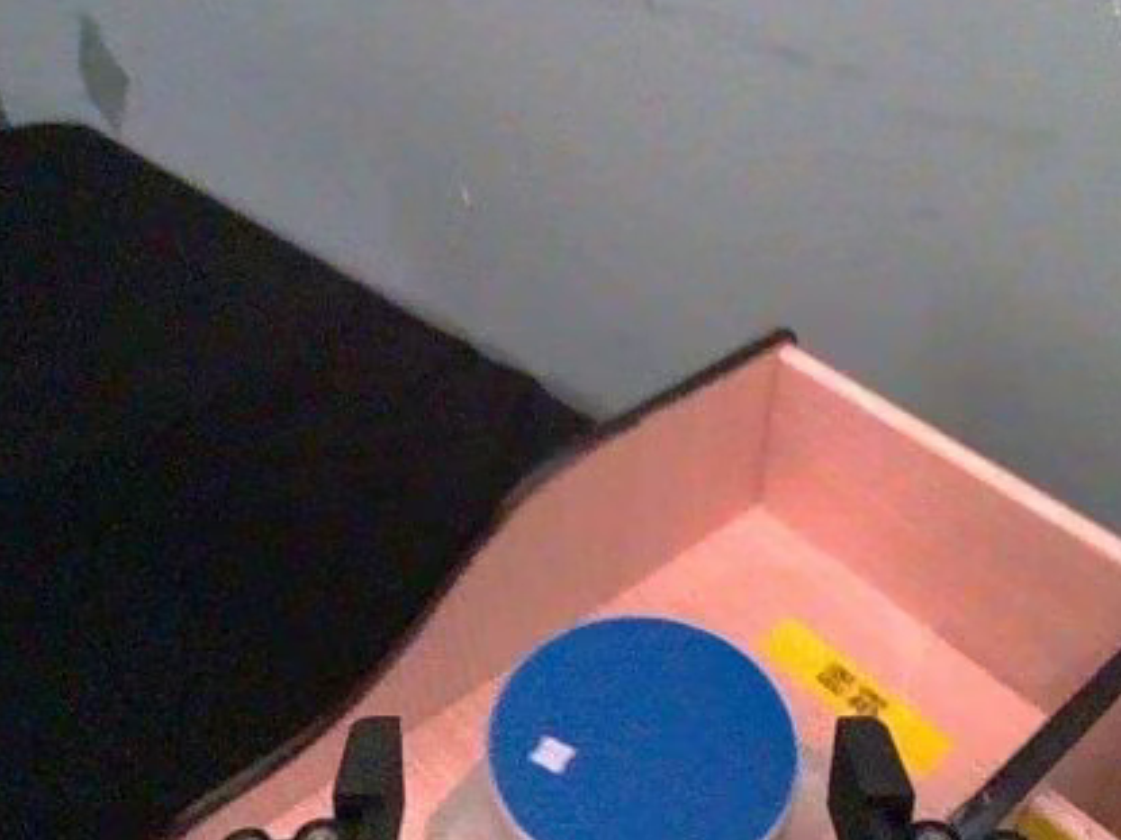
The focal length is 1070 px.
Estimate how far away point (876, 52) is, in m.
0.29
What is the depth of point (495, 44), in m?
0.40
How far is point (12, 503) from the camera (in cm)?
42.6
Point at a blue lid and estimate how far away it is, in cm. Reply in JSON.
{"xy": [644, 744], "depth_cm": 17.3}
